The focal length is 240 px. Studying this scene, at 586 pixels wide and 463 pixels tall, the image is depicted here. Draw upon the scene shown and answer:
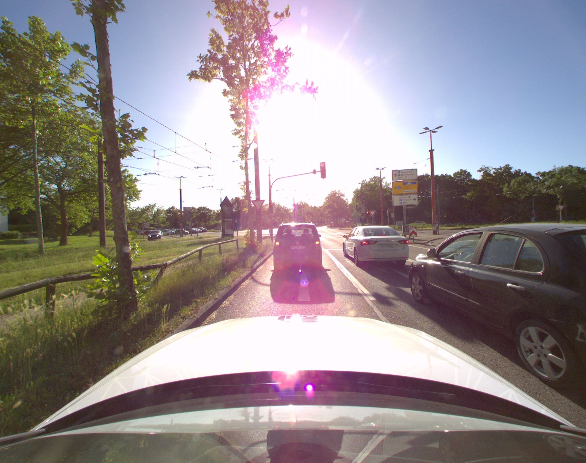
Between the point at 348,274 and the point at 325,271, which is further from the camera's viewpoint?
the point at 325,271

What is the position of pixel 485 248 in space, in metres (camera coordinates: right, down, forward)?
(2.60, 0.23, 3.26)

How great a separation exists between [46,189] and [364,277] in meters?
37.3

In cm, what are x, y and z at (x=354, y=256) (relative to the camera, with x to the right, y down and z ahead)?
(237, 96, 931)

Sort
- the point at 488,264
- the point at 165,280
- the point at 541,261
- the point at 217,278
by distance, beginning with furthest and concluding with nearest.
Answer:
the point at 217,278 > the point at 165,280 > the point at 488,264 > the point at 541,261

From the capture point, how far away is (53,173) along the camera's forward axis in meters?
23.1

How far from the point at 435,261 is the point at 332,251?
30.9 feet

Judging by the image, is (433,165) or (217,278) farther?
(433,165)

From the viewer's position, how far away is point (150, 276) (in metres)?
3.89

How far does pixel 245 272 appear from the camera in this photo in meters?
7.32

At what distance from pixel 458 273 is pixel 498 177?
7610 centimetres

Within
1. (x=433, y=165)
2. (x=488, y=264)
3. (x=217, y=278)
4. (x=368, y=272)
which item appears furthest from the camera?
(x=433, y=165)

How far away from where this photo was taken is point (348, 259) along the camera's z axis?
10.3 m

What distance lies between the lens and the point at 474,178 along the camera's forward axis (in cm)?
6490

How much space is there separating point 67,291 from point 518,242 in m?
8.40

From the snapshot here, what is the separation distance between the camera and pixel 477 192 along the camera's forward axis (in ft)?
216

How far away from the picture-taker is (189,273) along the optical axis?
5955 mm

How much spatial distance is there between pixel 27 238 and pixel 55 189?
15019 mm

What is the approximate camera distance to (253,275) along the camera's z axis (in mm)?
7482

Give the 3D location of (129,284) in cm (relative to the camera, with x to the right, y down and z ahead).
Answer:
(-249, 79, 374)

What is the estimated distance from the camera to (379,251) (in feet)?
26.7

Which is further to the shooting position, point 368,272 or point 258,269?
point 258,269

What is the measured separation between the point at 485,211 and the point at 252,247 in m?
68.8
